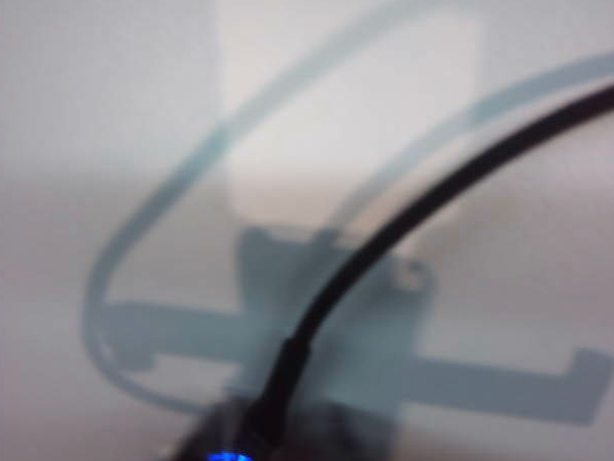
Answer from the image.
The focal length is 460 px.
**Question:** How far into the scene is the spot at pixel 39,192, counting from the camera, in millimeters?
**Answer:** Approx. 90 millimeters

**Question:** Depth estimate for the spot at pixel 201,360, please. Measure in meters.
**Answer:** Approx. 0.104 meters

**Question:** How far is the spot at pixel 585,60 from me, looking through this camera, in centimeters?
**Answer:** Approx. 6.8 centimeters

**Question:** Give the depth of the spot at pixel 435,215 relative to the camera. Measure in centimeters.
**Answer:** Approx. 8.1 centimeters

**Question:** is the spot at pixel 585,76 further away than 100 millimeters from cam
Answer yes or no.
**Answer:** No

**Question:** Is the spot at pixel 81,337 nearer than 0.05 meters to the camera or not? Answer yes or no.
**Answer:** No

